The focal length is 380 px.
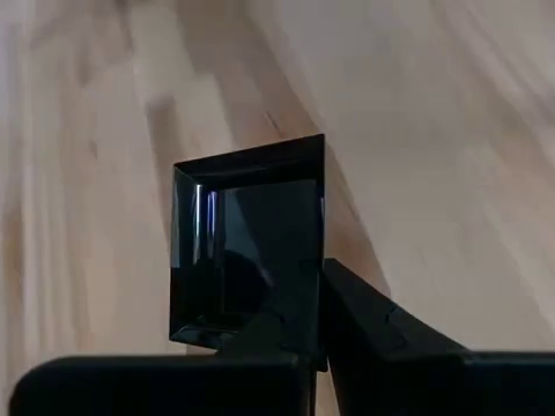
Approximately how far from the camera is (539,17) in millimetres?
155

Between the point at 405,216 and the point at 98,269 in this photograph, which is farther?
the point at 98,269

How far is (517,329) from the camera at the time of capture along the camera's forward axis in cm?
12.4

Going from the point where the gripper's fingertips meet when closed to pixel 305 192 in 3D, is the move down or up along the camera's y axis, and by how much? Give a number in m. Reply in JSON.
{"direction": "up", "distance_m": 0.024}

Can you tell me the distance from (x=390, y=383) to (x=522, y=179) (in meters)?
0.119

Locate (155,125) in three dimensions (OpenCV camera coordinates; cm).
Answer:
(-6.6, -4.5, 20.6)

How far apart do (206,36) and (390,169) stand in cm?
13.4

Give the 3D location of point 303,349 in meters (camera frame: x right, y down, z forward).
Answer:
(0.004, 0.022, 0.058)

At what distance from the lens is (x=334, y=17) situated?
190mm

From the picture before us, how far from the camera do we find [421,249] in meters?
0.142

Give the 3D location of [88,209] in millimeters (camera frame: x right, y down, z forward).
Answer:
(-101, 1, 203)

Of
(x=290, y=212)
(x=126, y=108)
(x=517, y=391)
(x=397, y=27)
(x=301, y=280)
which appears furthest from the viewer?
(x=126, y=108)

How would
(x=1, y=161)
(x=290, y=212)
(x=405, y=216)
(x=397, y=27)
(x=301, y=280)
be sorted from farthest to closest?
(x=1, y=161) > (x=397, y=27) > (x=405, y=216) > (x=290, y=212) > (x=301, y=280)

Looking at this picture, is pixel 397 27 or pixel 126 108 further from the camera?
pixel 126 108

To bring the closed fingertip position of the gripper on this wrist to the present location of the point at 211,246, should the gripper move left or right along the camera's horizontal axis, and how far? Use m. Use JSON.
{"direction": "left", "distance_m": 0.036}

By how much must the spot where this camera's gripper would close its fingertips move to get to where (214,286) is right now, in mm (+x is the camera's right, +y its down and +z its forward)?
(-35, 8, 19)

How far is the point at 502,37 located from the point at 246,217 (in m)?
0.135

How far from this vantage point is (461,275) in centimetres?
13.4

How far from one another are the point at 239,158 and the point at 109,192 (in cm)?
11.3

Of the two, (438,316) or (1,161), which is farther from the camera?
(1,161)

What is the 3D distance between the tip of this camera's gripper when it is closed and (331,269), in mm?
13

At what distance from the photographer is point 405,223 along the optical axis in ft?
0.482

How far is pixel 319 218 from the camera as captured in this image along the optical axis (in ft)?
0.374

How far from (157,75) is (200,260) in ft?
0.450

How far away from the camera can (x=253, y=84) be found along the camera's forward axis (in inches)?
7.59

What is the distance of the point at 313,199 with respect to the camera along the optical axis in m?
0.116

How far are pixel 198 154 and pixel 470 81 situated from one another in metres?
0.129
